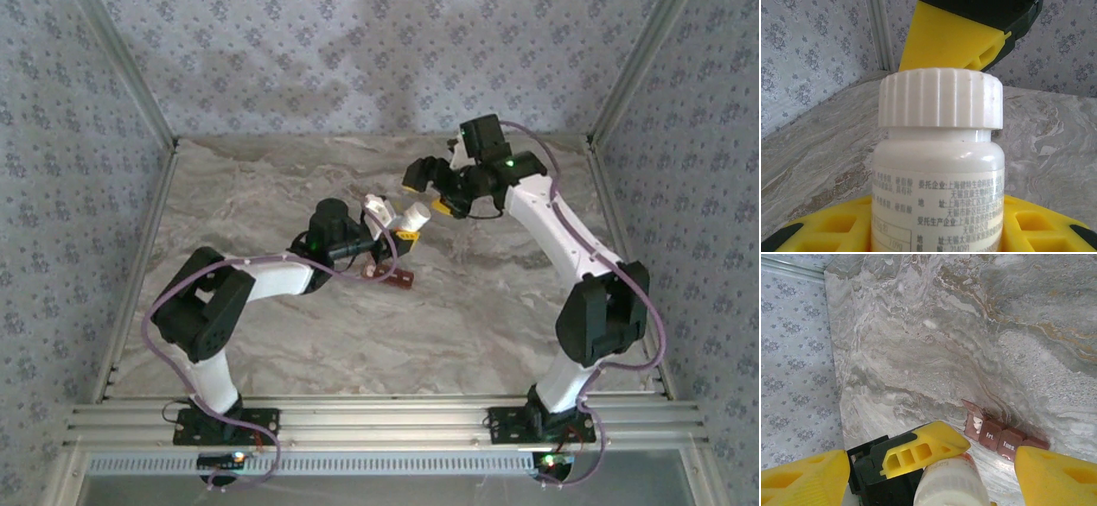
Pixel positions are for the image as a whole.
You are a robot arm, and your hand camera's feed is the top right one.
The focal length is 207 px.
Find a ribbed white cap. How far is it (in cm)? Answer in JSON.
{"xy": [939, 100], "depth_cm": 5.1}
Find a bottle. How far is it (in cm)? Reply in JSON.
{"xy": [939, 195], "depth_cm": 4.9}
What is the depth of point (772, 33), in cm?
39.9
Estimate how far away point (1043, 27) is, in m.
0.499
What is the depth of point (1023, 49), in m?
0.543
